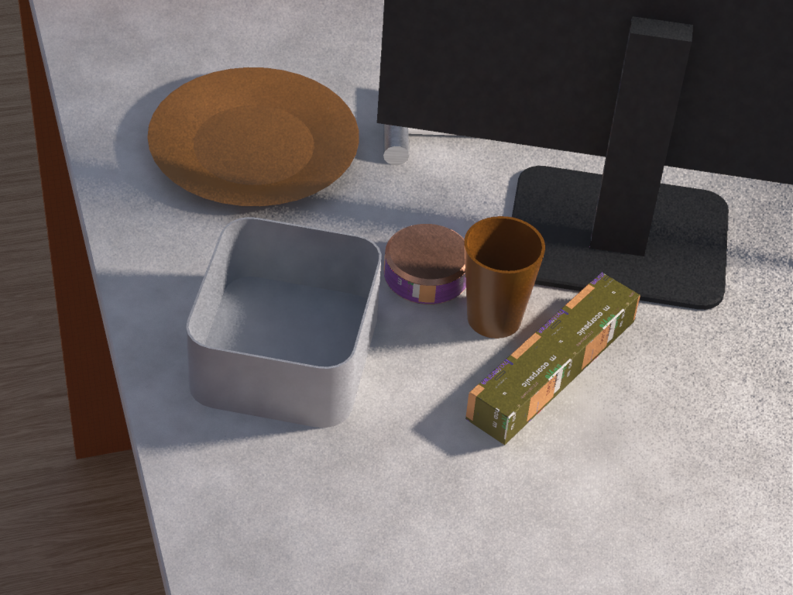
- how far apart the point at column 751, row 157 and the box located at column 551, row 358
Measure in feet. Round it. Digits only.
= 1
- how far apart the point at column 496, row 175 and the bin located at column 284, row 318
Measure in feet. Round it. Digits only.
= 1
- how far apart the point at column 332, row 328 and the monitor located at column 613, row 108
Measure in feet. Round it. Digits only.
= 1
